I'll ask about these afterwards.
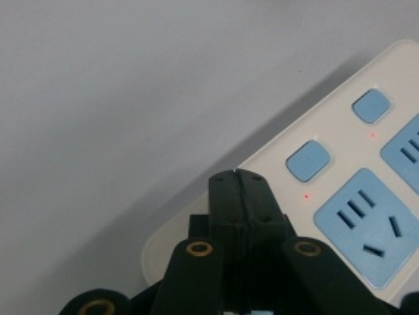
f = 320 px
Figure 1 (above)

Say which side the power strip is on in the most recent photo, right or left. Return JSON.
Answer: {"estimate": "right"}
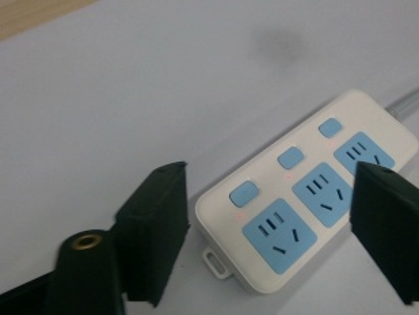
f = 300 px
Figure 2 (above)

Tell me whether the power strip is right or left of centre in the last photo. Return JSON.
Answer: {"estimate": "right"}
